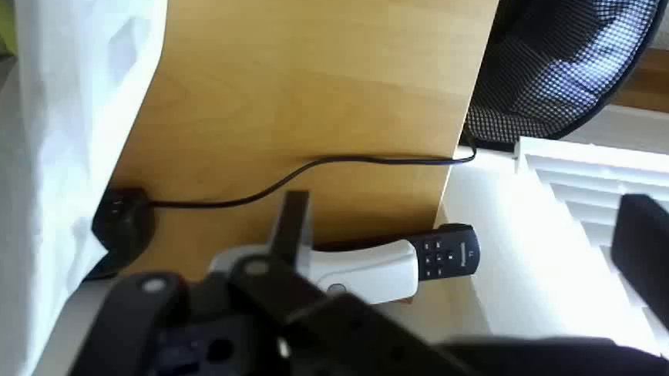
Prompt: What gripper opening do I need for the black remote at (448, 253) (centimetres)? Round it.
Response: Approximately 6 cm.

